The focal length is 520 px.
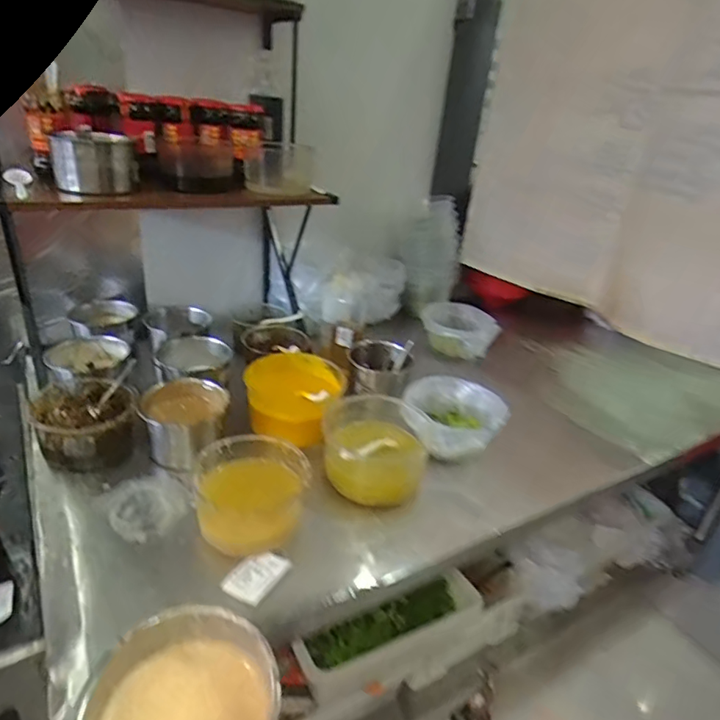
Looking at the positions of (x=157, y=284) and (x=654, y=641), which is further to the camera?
(x=654, y=641)

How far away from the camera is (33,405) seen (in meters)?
0.803

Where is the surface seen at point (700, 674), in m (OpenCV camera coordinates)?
(0.965, 0.892, 1.464)

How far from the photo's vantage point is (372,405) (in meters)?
0.925

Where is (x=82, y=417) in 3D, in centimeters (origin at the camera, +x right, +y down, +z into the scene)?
(-42.3, 8.8, 78.7)

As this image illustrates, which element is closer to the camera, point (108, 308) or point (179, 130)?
point (179, 130)

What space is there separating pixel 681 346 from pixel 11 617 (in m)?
1.255

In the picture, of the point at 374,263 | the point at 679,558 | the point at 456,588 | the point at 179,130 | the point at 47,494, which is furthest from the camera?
the point at 679,558

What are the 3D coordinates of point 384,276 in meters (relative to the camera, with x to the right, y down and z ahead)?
(0.066, -0.225, 1.395)

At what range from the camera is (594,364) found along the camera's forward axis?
1310 millimetres

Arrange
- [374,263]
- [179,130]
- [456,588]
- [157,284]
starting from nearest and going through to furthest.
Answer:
1. [179,130]
2. [456,588]
3. [157,284]
4. [374,263]

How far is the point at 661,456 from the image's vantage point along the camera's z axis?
1015 millimetres

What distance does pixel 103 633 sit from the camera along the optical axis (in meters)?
0.562

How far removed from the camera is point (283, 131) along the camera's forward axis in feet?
3.489

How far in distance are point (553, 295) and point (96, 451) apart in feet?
3.703

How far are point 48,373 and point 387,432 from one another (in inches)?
23.98

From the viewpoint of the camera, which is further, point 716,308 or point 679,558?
point 679,558

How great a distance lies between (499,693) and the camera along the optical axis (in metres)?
1.311

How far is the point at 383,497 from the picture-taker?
0.778 meters

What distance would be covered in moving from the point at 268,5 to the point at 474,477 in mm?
979

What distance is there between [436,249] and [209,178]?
27.60 inches

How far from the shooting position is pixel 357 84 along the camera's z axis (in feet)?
4.113

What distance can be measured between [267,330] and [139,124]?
1.539 feet
